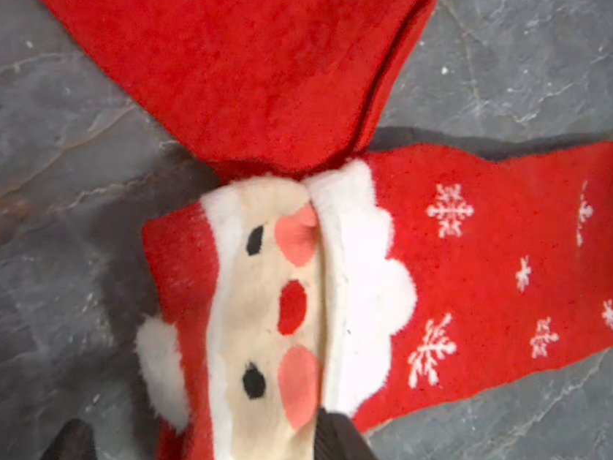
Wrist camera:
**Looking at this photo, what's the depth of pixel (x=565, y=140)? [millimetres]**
about 209 millimetres

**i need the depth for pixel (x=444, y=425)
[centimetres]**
about 19.0 centimetres

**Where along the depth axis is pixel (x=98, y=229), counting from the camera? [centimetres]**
about 10.4 centimetres

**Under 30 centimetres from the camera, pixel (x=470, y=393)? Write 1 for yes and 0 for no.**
1

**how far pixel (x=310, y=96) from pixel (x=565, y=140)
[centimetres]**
about 12.7 centimetres

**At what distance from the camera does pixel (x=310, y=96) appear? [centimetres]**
about 12.5 centimetres

